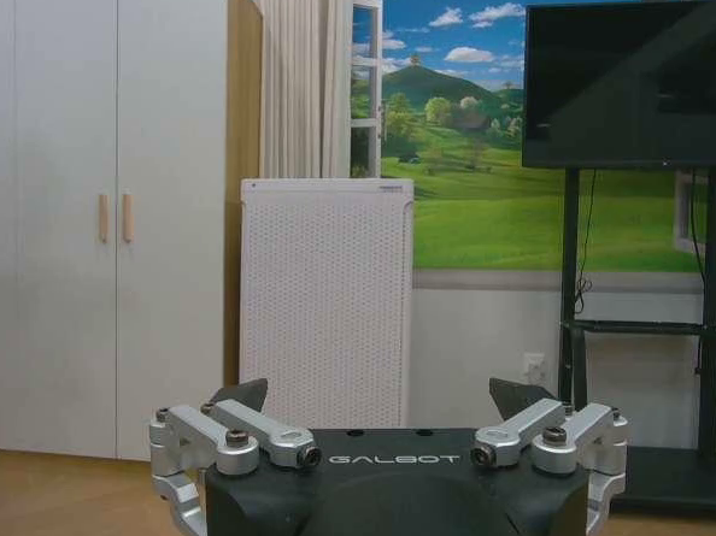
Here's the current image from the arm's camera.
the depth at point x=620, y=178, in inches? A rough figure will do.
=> Roughly 75 in.
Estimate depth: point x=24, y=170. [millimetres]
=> The depth is 1691 mm.
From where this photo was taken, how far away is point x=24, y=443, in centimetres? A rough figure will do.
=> Looks like 171 cm.
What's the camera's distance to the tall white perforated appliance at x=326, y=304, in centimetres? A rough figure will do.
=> About 152 cm from the camera.
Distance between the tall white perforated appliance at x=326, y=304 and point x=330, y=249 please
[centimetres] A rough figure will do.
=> Roughly 17 cm in a straight line.
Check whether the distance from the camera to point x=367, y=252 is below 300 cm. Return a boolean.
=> True
